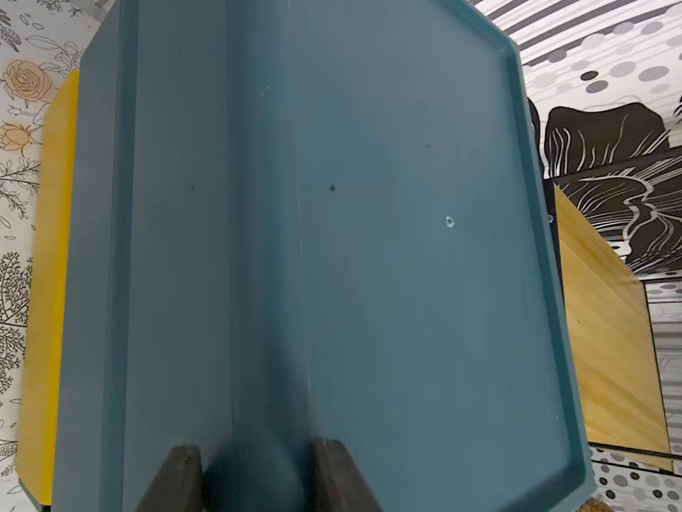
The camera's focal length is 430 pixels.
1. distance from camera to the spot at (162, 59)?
126 mm
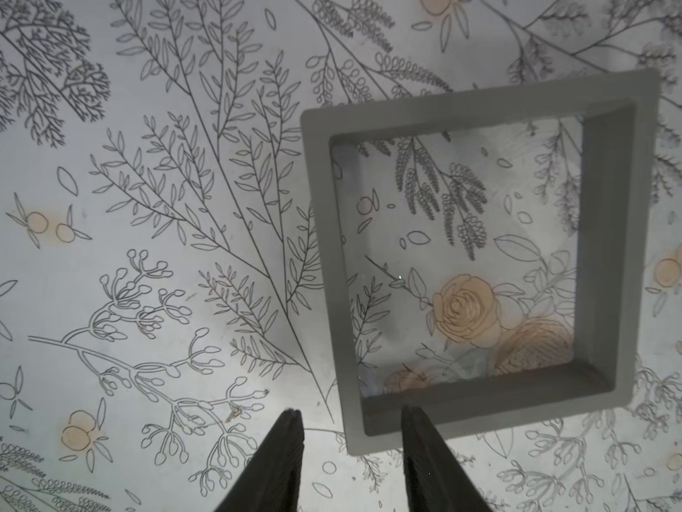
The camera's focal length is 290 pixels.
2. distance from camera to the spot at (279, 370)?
114 mm
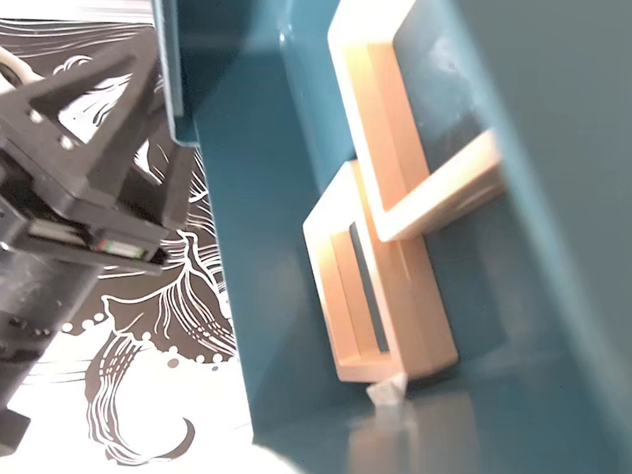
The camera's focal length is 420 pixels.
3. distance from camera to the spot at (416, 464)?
87 mm
